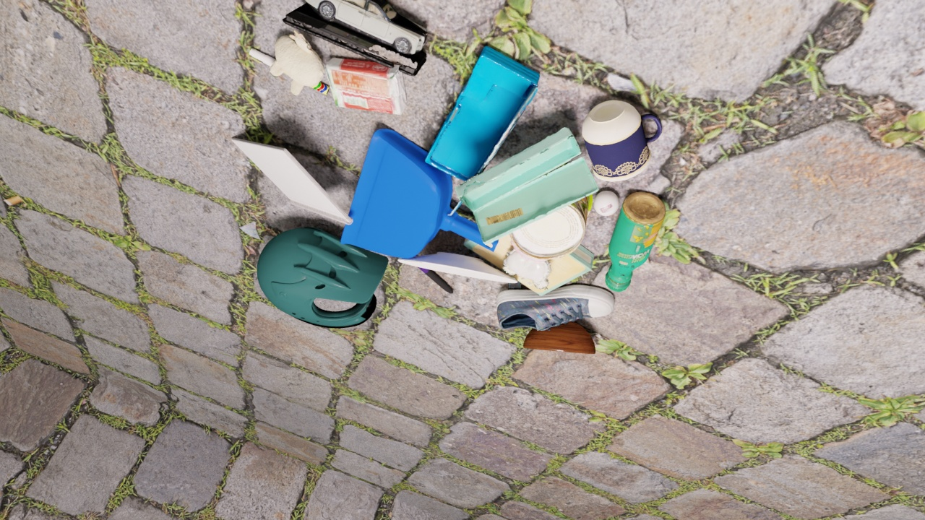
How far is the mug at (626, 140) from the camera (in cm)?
92.4
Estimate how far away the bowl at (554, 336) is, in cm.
136.2
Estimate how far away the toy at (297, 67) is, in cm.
99.8
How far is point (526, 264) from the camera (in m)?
1.14
